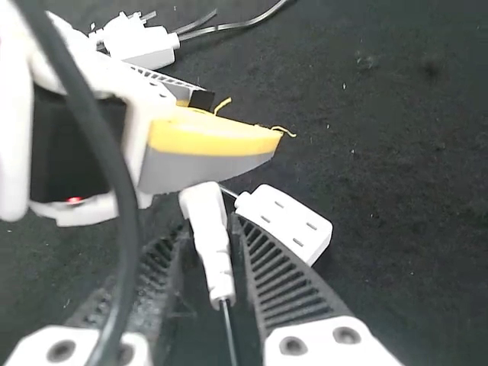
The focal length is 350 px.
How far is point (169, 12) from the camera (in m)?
0.35
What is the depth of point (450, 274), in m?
0.18
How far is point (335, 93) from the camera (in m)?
0.26
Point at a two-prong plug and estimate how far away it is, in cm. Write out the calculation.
Pixel: (212, 252)
Edge pixels: (196, 185), (234, 303)
Apparent size = √((234 − 196)² + (303 − 185)²) = 124 px
Actual size ≈ 4.1 cm
Depth = focal length × actual size / apparent size = 350 × 4.1 / 124 = 11.6 cm
